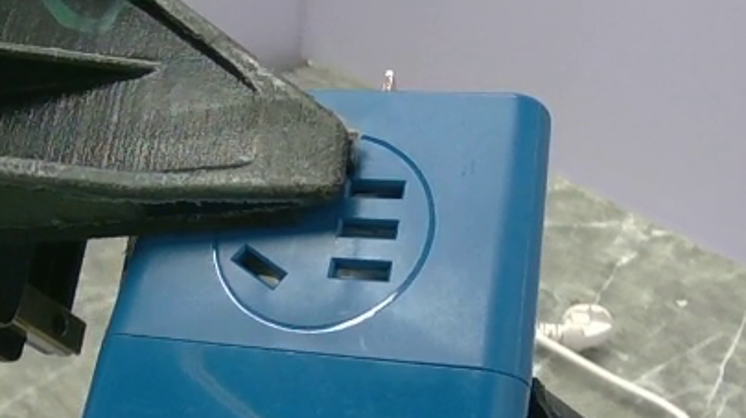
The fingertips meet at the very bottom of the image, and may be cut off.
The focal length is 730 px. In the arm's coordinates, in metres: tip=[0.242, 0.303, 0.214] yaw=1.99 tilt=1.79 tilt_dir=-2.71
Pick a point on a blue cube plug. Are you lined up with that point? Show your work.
Blue cube plug: pixel (323, 371)
Spot straight below the gripper: (350, 402)
Gap right in the picture ≈ -0.005 m
Gap up in the picture ≈ -0.037 m, after correcting for the viewing angle (in raw pixels, the point is above the landing spot)
Picture right, in the arm's axes = (cos(yaw), sin(yaw)) = (cos(1.99), sin(1.99)) = (-0.407, 0.913)
Picture up, in the arm's axes = (-sin(yaw), cos(yaw)) = (-0.913, -0.407)
Move = gap right · picture right + gap up · picture up = -0.005 · (-0.407, 0.913) + (-0.037) · (-0.913, -0.407) = (0.036, 0.010) m
Target = tip + move = (0.242, 0.303) + (0.036, 0.010) = (0.278, 0.313) m
Distance to move = √(0.036² + 0.010²) = 0.037 m
Lined up (within 0.02 m)? 0.037 ≥ 0.02, so no
